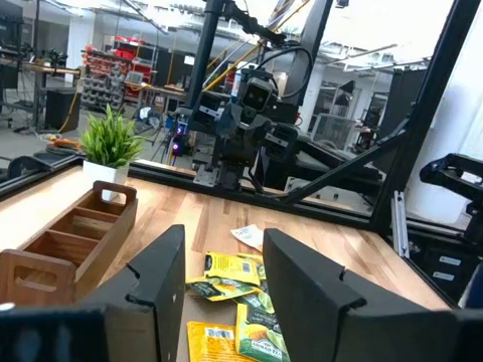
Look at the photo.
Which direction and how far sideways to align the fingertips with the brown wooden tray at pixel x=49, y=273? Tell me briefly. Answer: I'd say 0.156 meters left.
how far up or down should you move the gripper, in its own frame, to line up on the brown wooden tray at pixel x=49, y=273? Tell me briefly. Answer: That's 0.133 meters down, gripper frame.
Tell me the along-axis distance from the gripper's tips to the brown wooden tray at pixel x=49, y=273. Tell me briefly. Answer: 0.169 meters.
